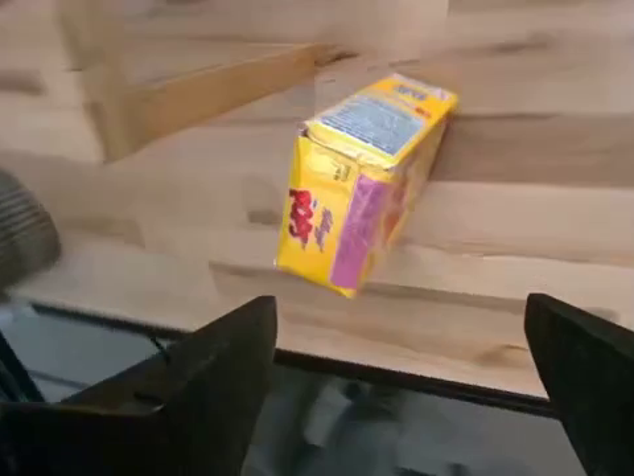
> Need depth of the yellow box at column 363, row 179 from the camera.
Roughly 16.2 cm from the viewpoint.
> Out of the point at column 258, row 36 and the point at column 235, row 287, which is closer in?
The point at column 258, row 36 is nearer the lens.
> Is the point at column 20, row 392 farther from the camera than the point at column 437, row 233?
Yes.
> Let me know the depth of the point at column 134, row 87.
The camera is 15.3 cm from the point at column 134, row 87.
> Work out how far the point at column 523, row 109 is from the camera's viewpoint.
The camera is 23.5 cm from the point at column 523, row 109.
